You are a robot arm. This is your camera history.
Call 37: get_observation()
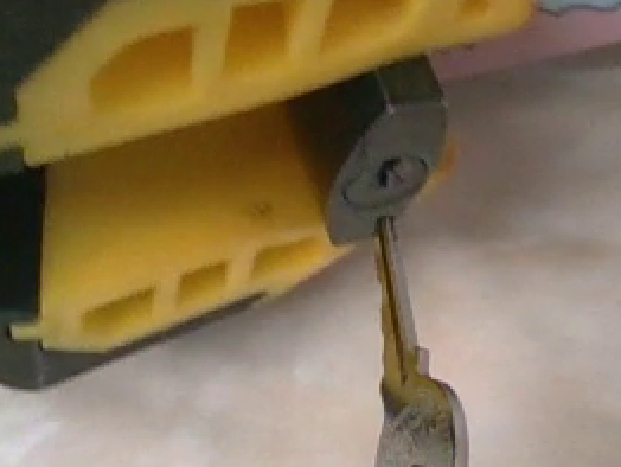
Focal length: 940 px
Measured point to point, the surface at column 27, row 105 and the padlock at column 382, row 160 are five centimetres apart.
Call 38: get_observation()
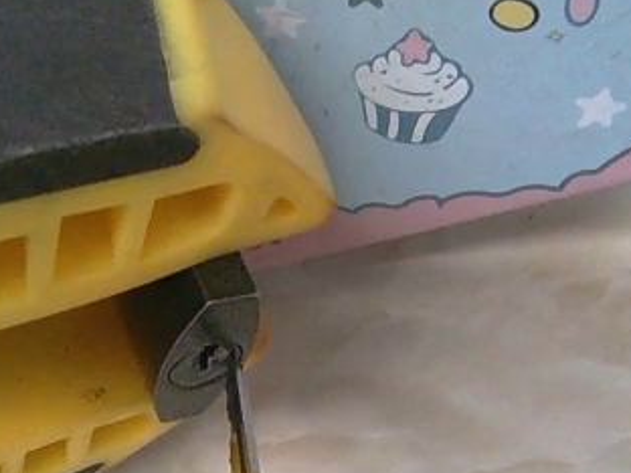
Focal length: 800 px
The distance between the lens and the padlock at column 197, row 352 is eleven centimetres.
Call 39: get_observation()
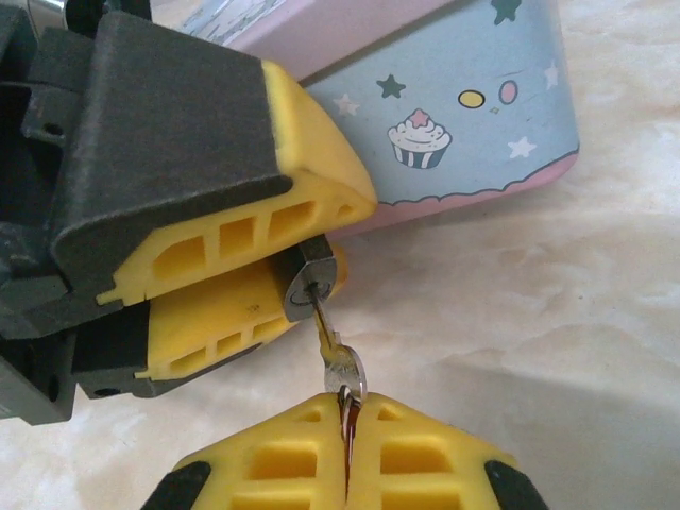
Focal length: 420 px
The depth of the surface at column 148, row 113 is eight centimetres.
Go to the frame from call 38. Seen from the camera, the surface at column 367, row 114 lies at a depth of fourteen centimetres.
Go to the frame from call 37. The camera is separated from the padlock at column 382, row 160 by twelve centimetres.
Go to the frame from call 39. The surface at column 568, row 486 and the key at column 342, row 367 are seven centimetres apart.
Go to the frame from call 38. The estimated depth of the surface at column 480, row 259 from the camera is seventeen centimetres.
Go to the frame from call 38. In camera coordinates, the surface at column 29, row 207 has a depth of seven centimetres.
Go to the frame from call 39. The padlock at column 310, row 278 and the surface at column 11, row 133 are seven centimetres apart.
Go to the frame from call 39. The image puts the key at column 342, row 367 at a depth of nine centimetres.
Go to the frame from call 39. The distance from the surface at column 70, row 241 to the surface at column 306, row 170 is four centimetres.
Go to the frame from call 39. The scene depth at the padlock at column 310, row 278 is eleven centimetres.
